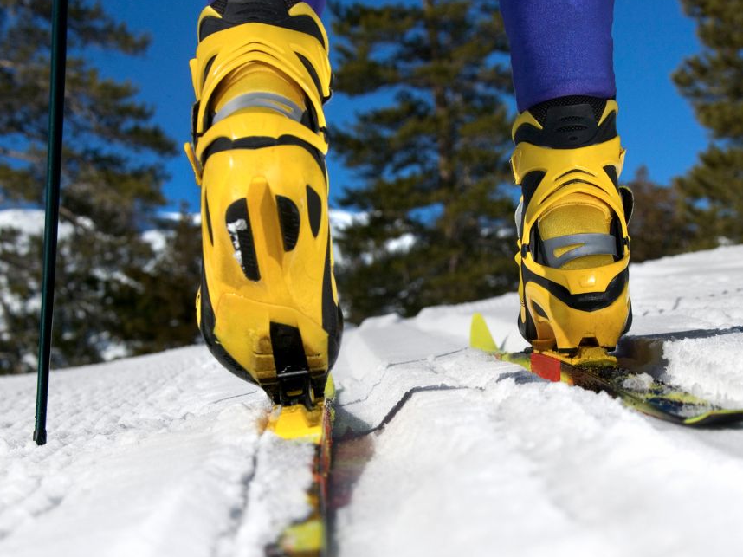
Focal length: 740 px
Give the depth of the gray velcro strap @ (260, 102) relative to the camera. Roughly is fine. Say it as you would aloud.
Fifty-nine centimetres.
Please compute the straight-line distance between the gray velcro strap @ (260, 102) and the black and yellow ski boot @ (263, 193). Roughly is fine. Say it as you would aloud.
Eight centimetres.
